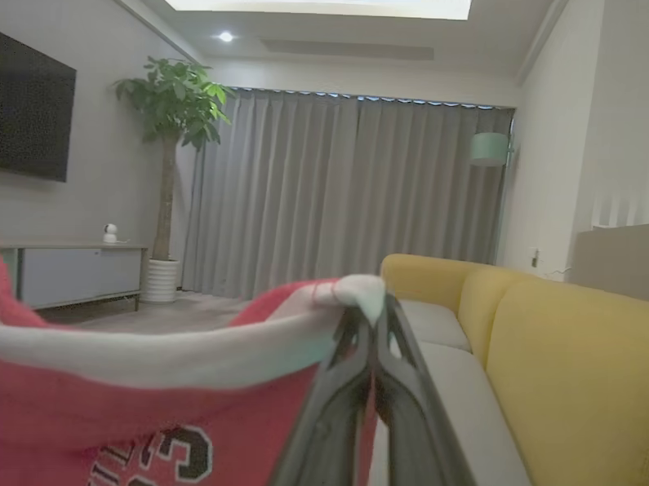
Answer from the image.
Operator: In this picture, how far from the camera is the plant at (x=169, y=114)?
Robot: I'd estimate 3.48 m.
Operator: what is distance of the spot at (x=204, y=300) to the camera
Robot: I'd say 3.90 m.
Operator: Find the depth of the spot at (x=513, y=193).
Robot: It's roughly 3.14 m from the lens.
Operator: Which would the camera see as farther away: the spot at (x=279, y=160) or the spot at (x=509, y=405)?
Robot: The spot at (x=279, y=160) is farther.
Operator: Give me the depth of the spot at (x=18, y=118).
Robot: Roughly 2.47 m from the viewpoint.
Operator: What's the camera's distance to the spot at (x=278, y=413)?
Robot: Approximately 0.11 m.
